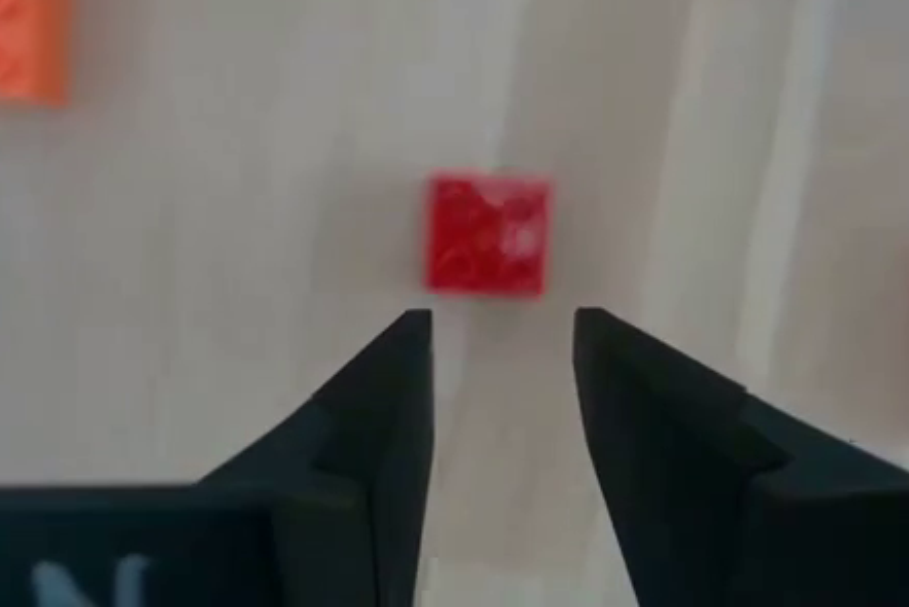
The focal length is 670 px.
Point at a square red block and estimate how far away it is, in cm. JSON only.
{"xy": [488, 237], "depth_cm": 17.7}
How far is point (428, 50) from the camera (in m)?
0.191
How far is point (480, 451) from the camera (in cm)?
19.5
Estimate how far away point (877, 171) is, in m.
0.204
